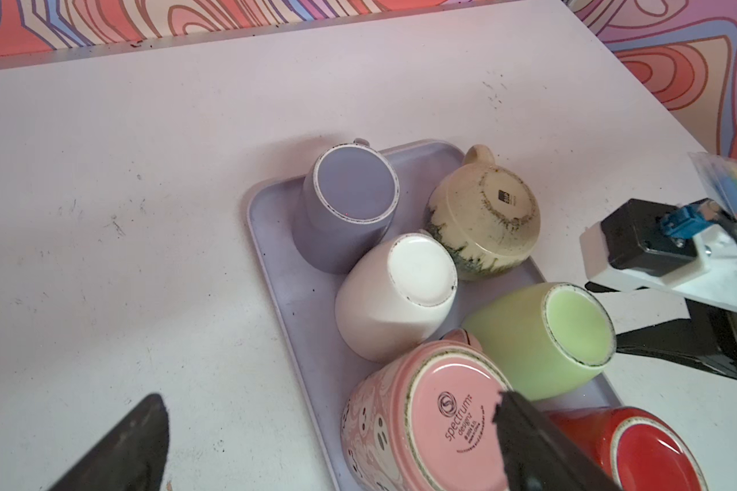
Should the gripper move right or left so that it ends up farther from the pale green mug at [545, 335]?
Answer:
left
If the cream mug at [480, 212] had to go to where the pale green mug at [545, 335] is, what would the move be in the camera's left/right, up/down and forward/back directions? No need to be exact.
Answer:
2 centimeters to the right; 8 centimeters down; 6 centimeters back
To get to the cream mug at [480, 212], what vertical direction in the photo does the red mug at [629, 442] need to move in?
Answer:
up
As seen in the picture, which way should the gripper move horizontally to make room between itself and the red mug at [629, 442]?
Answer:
left
